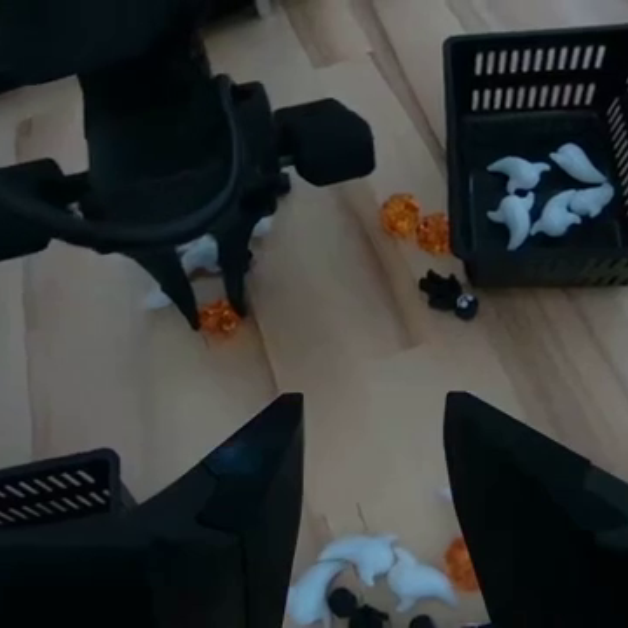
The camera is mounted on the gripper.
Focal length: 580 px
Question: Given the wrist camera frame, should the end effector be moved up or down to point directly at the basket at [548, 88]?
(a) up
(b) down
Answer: a

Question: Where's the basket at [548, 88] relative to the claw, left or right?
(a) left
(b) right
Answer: b

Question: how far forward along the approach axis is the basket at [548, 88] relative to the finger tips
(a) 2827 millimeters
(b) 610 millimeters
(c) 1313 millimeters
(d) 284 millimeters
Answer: d

